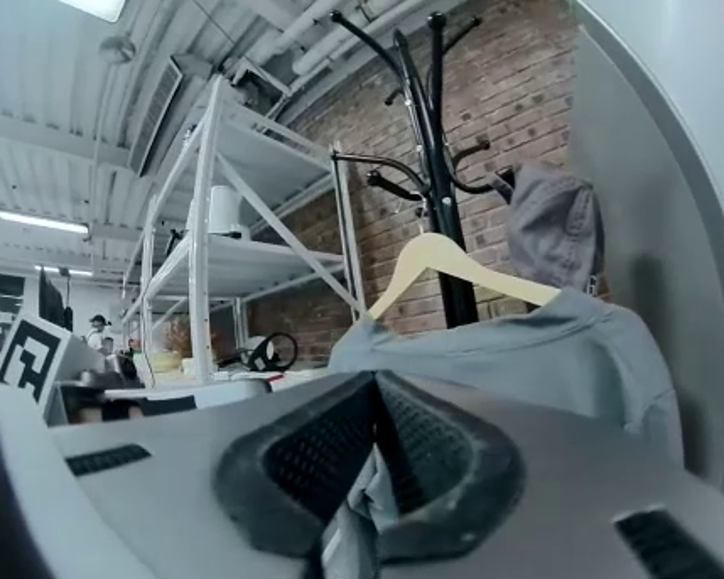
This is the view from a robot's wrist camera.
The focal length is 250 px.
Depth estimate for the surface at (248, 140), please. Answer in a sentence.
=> The surface at (248, 140) lies at roughly 81.6 centimeters from the camera.
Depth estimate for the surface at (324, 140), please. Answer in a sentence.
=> The surface at (324, 140) lies at roughly 130.7 centimeters from the camera.
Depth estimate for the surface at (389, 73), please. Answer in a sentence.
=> The surface at (389, 73) lies at roughly 103.0 centimeters from the camera.
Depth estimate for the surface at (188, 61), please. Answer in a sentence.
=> The surface at (188, 61) lies at roughly 101.0 centimeters from the camera.
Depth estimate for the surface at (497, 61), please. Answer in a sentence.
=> The surface at (497, 61) lies at roughly 70.0 centimeters from the camera.
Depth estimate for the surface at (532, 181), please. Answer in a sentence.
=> The surface at (532, 181) lies at roughly 25.4 centimeters from the camera.
